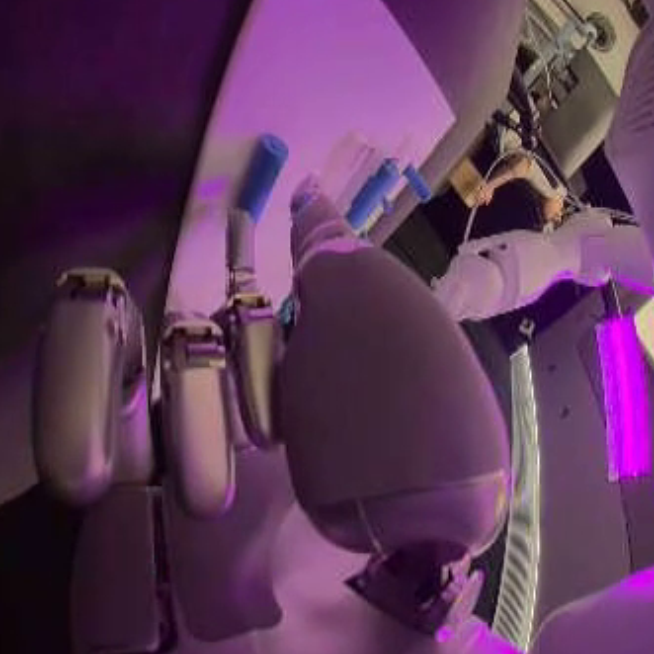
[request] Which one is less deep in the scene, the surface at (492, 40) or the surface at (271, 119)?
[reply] the surface at (271, 119)
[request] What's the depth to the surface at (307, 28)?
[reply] 7.9 cm
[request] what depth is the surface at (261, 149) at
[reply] 10.6 cm
